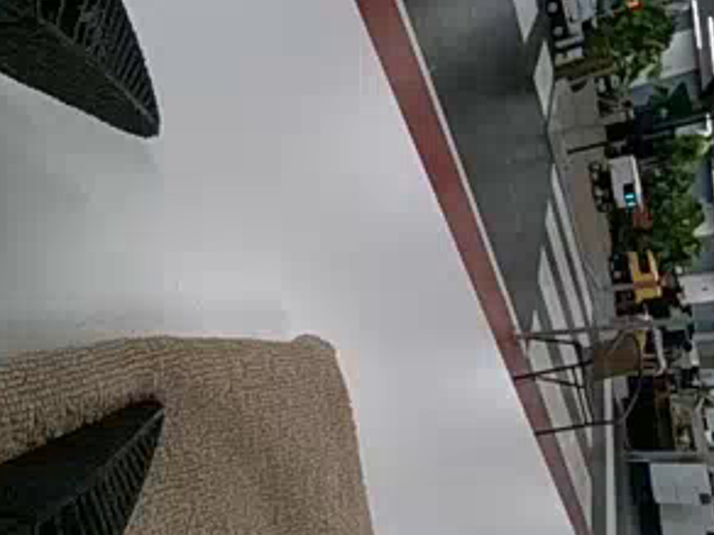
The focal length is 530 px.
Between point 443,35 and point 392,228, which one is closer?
point 392,228

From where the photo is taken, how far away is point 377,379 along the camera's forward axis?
1.079ft

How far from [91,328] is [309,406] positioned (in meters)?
0.11

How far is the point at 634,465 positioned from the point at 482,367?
7.80 metres

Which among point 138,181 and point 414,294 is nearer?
point 138,181

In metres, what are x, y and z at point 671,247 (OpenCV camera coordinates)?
(4.733, -0.295, 7.811)

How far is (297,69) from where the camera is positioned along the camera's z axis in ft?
1.00

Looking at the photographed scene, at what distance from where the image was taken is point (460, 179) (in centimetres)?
312.5

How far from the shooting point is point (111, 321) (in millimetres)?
182

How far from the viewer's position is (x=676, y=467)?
22.140 ft

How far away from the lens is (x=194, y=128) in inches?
9.02

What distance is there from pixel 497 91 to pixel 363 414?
14.165 ft

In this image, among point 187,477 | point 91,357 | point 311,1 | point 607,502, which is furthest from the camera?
point 607,502

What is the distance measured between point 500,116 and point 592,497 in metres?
3.45

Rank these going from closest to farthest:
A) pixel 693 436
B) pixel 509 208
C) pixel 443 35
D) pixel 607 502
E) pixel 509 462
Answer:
pixel 509 462 → pixel 443 35 → pixel 509 208 → pixel 607 502 → pixel 693 436

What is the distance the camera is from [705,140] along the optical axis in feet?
25.39

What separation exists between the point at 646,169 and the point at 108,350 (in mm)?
9079

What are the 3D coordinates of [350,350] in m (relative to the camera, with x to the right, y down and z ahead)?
(-0.003, 0.048, 0.307)

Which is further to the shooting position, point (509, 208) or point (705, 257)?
point (705, 257)

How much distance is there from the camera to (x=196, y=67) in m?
0.24

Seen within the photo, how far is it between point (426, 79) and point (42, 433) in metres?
3.04

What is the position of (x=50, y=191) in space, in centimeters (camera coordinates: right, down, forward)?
(-9.8, -2.4, 17.1)

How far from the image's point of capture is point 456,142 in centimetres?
315.6
